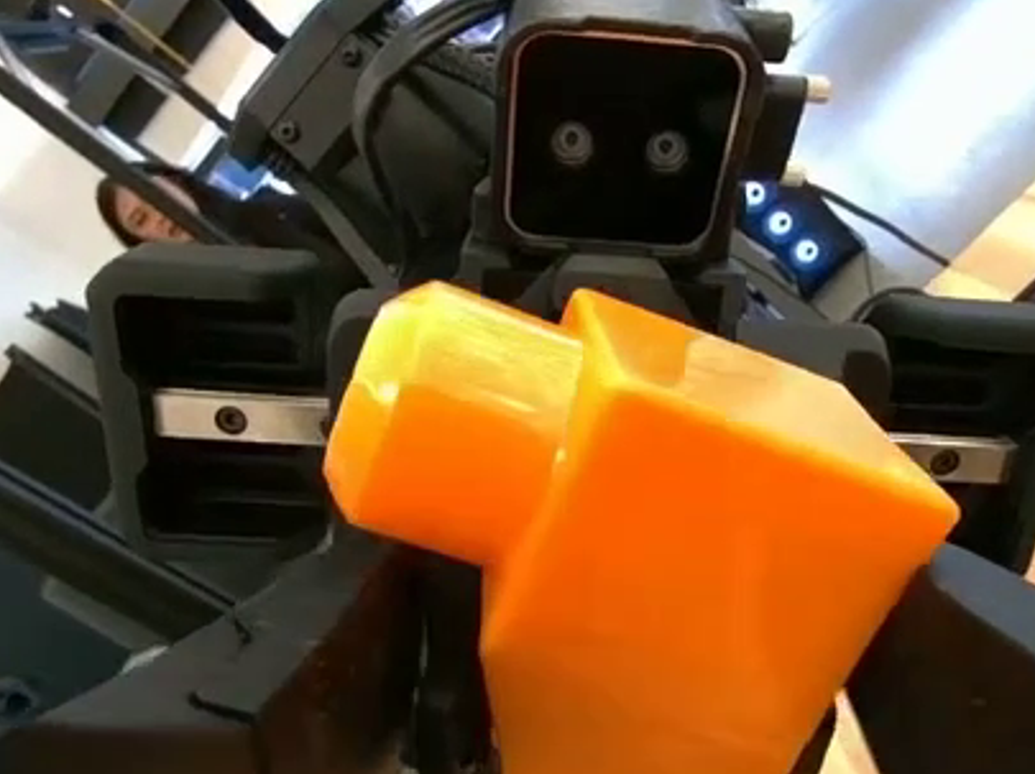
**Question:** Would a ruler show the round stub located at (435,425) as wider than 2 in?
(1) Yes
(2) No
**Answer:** 2

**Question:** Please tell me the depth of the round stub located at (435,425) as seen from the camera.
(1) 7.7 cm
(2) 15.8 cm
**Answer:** 1

